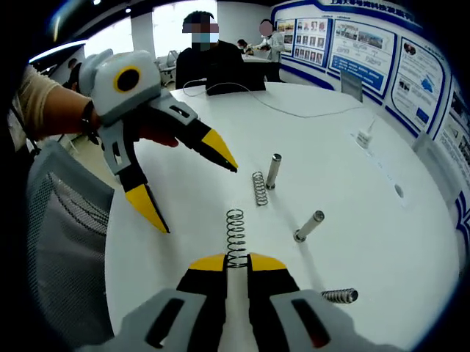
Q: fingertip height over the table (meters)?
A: 0.042 m
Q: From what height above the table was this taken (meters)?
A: 0.178 m
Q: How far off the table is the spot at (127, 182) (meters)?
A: 0.089 m
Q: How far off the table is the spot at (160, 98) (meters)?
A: 0.127 m
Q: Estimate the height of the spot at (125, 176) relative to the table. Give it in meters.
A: 0.092 m
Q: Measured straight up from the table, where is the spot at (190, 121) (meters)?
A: 0.102 m
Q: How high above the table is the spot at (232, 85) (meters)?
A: 0.027 m
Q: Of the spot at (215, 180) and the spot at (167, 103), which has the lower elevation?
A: the spot at (215, 180)
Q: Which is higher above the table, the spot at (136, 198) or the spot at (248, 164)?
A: the spot at (136, 198)
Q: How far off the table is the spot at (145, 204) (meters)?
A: 0.078 m
